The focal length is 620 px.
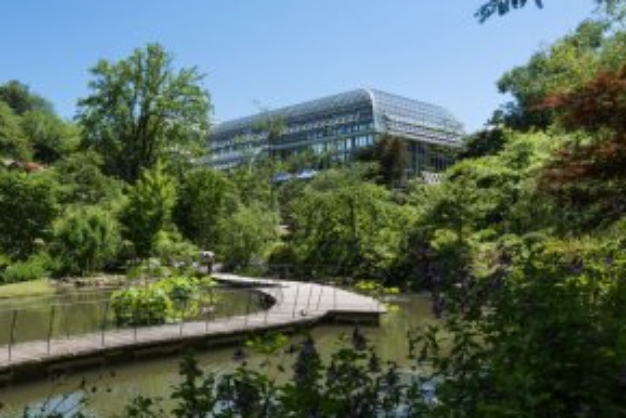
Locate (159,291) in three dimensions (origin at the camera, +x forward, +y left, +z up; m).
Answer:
(12.80, 3.31, -1.76)

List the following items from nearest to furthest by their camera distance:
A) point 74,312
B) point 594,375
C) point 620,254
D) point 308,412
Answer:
point 308,412 → point 594,375 → point 620,254 → point 74,312

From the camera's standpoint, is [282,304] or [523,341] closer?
[523,341]

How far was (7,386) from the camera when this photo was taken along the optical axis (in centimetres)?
776

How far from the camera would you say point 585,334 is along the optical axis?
2.99m

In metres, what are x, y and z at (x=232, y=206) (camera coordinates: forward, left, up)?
(28.24, 3.81, 0.07)

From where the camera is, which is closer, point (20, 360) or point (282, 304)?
point (20, 360)

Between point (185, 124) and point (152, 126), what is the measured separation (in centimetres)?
181

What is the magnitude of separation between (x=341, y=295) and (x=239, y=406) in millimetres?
14535

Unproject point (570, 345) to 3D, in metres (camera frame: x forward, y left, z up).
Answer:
(2.95, -1.09, -0.60)

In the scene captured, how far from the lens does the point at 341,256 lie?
22.0 metres

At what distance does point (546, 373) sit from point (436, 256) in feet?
4.07

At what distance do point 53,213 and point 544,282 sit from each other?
21015 millimetres

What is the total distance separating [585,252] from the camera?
695 centimetres

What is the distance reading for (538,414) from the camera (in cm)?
236

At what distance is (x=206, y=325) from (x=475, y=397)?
9.31 meters

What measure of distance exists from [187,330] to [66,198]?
15.9m

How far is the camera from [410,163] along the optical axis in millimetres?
55177

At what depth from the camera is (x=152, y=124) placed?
33.5 meters

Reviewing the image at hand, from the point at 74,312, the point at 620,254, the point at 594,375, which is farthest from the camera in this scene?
the point at 74,312

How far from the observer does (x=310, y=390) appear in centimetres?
231

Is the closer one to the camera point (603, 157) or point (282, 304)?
point (603, 157)

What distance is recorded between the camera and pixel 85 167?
89.4 feet
